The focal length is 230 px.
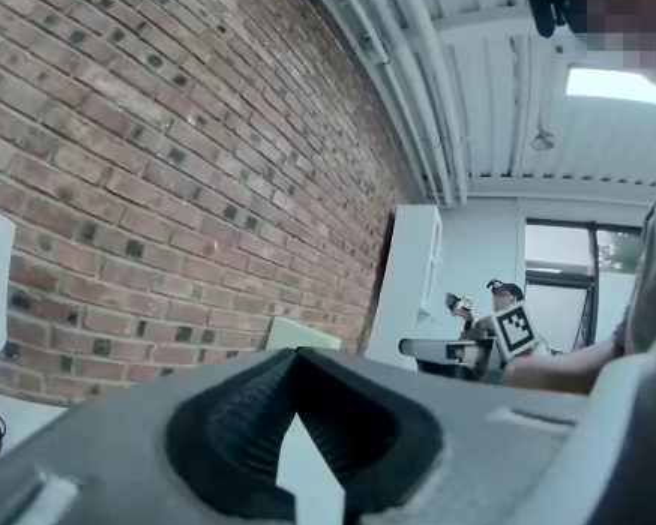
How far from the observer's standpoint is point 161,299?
454 mm

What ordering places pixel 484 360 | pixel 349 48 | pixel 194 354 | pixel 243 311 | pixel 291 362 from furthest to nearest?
pixel 349 48
pixel 243 311
pixel 194 354
pixel 484 360
pixel 291 362

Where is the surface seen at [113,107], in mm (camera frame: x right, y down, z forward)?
(-438, -319, 280)

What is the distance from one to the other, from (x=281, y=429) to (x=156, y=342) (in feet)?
1.789

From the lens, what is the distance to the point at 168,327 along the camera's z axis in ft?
1.565

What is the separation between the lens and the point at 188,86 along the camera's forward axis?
40.0cm

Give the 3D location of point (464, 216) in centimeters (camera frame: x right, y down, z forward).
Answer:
(162.4, -51.2, 248.9)

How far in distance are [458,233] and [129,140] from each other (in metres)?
2.894

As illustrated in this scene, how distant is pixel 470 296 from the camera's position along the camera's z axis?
2286 millimetres

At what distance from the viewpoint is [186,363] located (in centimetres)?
52.7

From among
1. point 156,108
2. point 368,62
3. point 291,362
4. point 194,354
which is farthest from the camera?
point 368,62

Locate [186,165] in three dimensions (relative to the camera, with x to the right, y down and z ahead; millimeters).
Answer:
(-337, -232, 452)

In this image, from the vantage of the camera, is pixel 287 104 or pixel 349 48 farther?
pixel 349 48

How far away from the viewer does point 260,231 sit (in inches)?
26.78

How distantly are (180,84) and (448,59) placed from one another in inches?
69.85

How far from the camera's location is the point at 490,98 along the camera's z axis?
1387 mm

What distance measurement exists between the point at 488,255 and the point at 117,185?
2.958m

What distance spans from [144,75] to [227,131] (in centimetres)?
25.5

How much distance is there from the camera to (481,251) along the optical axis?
7.682 feet

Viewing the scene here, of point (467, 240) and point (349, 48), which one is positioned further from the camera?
point (467, 240)

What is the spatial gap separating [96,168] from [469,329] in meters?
0.742

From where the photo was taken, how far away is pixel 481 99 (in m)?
1.426

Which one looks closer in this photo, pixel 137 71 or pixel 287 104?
pixel 137 71
